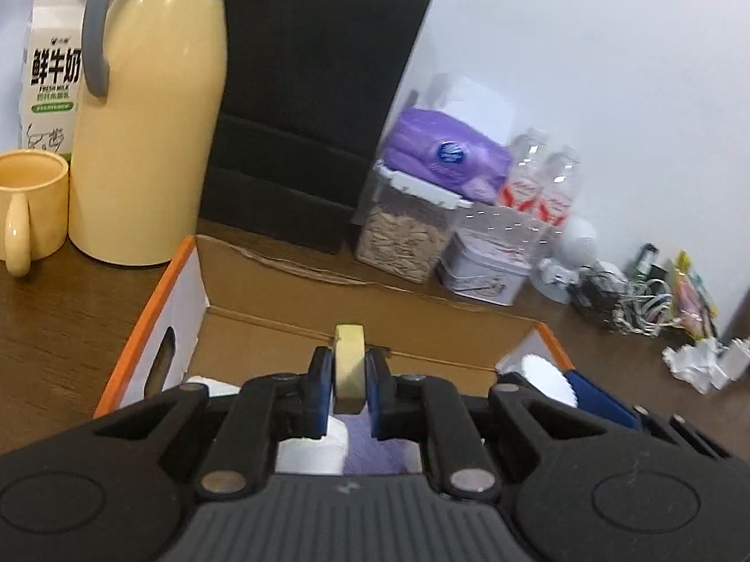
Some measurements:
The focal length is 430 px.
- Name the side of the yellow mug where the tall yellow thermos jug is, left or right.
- right
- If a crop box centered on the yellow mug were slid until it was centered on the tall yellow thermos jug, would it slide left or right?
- right
